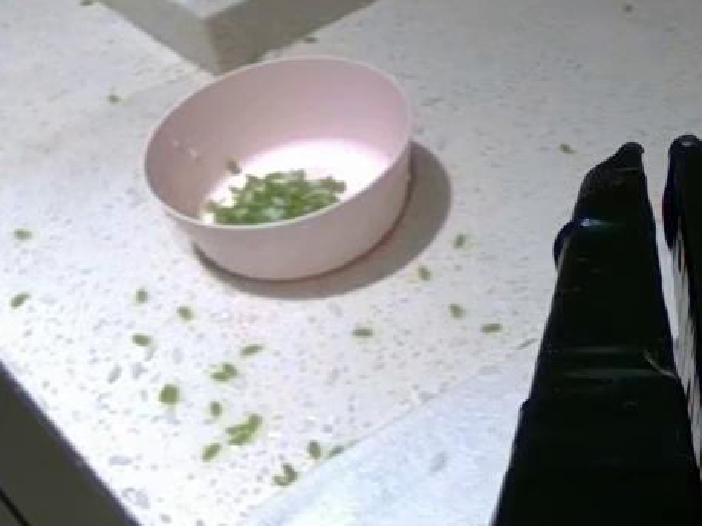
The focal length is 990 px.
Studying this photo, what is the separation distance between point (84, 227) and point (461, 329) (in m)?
0.195

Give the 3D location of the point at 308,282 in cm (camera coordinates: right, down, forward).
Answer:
(-1.7, 0.8, 44.6)

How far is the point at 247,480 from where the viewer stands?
0.379 metres

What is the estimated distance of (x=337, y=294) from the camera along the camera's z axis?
0.437m

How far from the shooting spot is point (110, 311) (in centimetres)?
45.8

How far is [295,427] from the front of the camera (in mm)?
393

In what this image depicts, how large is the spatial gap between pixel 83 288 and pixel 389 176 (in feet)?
0.482

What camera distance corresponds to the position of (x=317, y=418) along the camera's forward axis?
393mm

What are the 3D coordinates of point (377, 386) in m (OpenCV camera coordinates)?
(0.011, 0.049, 0.397)

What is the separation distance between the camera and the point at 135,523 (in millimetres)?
380

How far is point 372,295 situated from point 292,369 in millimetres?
47

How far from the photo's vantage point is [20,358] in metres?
0.447

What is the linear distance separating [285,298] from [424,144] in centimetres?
11.7

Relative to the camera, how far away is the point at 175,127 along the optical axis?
0.478m

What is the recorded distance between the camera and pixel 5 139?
0.560m

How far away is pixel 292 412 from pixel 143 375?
0.067 metres

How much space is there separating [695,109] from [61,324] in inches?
12.40

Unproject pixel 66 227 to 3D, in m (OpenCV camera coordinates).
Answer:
(-0.129, -0.017, 0.503)
